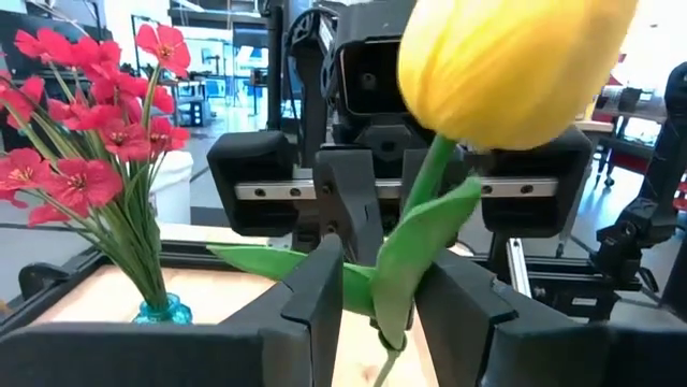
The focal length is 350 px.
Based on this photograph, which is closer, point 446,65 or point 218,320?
point 446,65

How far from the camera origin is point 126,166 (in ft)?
0.902

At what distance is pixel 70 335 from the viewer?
35 millimetres

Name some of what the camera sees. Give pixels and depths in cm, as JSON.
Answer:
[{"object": "bud", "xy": [505, 65], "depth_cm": 5.9}]

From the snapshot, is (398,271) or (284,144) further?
(284,144)

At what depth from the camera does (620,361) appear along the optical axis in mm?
35

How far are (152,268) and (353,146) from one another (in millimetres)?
254

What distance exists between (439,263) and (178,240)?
2.503ft

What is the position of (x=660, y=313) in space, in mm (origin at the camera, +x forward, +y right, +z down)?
(2355, 2150, 796)

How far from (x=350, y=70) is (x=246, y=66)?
183.76 inches

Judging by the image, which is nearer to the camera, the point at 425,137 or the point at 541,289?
the point at 425,137

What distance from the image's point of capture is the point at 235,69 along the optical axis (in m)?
4.391

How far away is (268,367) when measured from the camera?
40mm

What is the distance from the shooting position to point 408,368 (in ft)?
1.537

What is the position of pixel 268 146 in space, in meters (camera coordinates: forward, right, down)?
(0.185, -0.041, -0.027)

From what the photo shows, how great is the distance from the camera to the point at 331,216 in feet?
0.570

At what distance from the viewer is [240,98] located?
441.9cm

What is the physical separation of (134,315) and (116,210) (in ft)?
1.041
